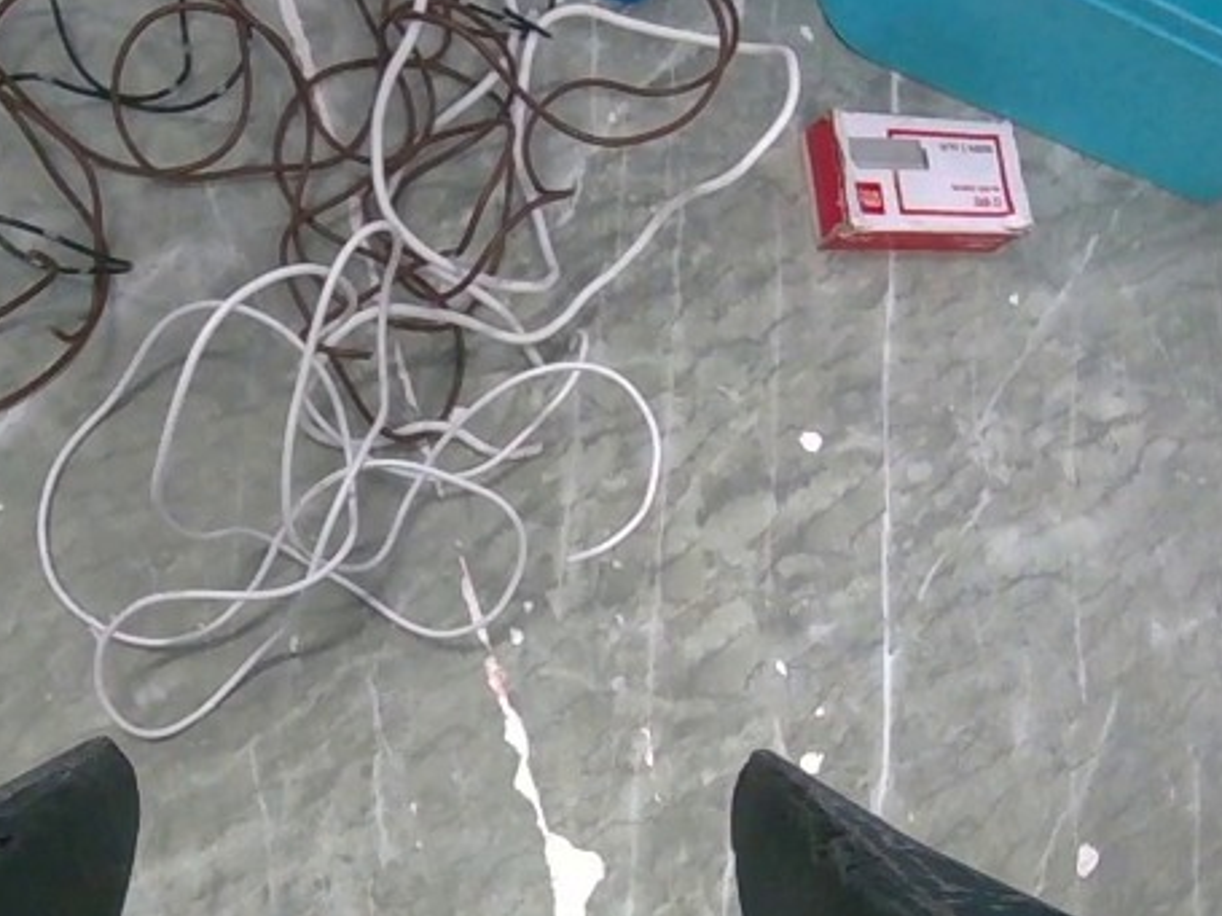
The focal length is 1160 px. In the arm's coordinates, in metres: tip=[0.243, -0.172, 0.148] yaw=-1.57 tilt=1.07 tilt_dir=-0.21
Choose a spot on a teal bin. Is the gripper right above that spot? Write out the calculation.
Teal bin: at (1196, 73)
Going straight down, the gripper lands at: (248, 773)
Error right in the image ≈ 0.269 m
Error up in the image ≈ 0.214 m
Image right, in the arm's axes = (cos(yaw), sin(yaw)) = (cos(-1.57), sin(-1.57)) = (0.001, -1.000)
Image up, in the arm's axes = (-sin(yaw), cos(yaw)) = (1.000, 0.001)
Move = error right × image right + error up × image up = 0.269 × (0.001, -1.000) + 0.214 × (1.000, 0.001) = (0.214, -0.269) m
Goal = tip + move = (0.243, -0.172) + (0.214, -0.269) = (0.457, -0.441) m
Length of the move = √(0.214² + (-0.269)²) = 0.344 m
Lined up (within 0.02 m)? 0.344 ≥ 0.02, so no
